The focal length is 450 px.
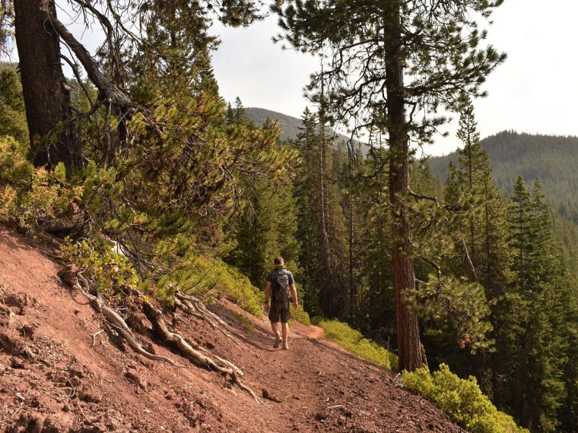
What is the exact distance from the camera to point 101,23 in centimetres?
692

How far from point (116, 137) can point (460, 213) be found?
5.63 metres

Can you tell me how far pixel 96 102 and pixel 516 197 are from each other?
26003 millimetres

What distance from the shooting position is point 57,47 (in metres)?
6.34

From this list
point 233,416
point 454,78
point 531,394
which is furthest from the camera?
point 531,394

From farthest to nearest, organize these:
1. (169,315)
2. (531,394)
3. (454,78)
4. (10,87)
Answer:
1. (531,394)
2. (10,87)
3. (454,78)
4. (169,315)

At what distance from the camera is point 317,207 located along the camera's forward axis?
95.2ft

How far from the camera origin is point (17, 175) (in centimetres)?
513

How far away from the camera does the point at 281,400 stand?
19.4ft

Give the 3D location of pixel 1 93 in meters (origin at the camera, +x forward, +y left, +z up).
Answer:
(9.41, 5.53, 2.37)

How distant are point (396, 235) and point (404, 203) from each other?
687mm

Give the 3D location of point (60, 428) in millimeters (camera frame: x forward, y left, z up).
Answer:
(2685, 1298, -1219)

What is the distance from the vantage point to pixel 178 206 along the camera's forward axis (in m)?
6.76

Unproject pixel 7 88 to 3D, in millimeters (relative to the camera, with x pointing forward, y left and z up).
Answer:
(9473, 5462, 2489)

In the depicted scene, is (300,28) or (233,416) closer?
(233,416)

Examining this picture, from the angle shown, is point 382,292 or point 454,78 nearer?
point 454,78

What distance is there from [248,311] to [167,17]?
23.1 feet

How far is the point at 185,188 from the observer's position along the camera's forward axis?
21.9ft

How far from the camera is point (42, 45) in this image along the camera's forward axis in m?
6.22

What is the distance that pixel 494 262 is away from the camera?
22.0 metres

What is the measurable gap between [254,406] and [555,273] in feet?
100

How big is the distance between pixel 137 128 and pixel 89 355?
326 cm

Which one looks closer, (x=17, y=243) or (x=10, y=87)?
(x=17, y=243)
